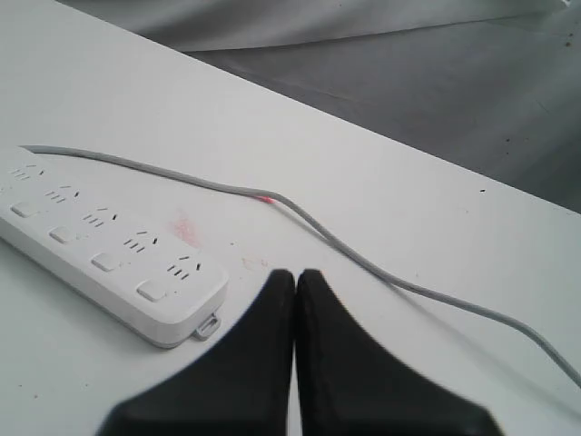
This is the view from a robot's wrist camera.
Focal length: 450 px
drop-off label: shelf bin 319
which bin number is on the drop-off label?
bin 319
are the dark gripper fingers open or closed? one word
closed
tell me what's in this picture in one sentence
a dark gripper points over a white tabletop with a white power strip on the left, a grey cable running across and a faint red mark on the surface.
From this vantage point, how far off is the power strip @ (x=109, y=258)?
31.5cm
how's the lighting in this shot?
bright and fairly even
